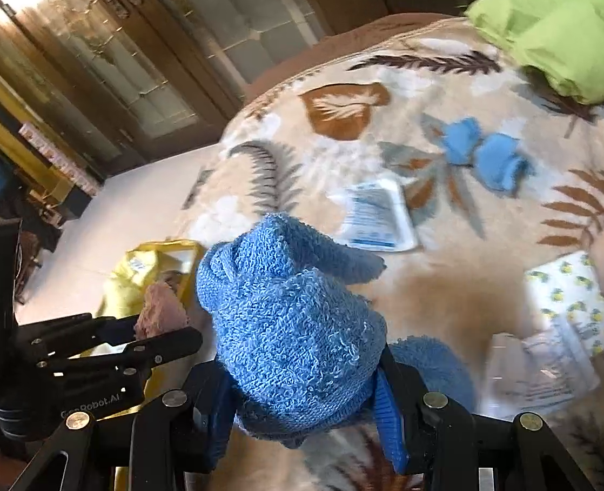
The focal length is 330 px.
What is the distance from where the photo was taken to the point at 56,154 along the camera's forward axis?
1922 millimetres

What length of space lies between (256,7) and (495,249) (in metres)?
1.07

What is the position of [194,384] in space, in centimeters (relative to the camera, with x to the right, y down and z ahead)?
(-3.1, 3.9, 8.6)

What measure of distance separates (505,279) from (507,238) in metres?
0.04

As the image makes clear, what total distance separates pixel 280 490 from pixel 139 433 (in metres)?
0.20

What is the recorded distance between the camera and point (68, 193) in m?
2.17

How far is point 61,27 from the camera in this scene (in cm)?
105.9

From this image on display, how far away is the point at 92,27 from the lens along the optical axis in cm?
105.7

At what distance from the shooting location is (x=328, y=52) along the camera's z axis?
1.675ft

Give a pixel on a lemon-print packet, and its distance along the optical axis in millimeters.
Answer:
(572, 299), 160 millimeters

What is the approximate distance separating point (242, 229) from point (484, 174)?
0.26 metres

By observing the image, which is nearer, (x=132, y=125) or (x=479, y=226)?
(x=479, y=226)

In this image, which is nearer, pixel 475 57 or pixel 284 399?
pixel 284 399

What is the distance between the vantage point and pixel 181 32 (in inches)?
40.76

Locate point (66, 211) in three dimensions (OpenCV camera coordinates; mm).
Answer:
(-1926, -294, 2230)

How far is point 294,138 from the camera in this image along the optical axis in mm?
412

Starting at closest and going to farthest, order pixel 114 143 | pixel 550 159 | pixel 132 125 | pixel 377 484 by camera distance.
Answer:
1. pixel 377 484
2. pixel 550 159
3. pixel 132 125
4. pixel 114 143

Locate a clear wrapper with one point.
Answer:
(539, 375)

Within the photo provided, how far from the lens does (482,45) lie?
1.096ft
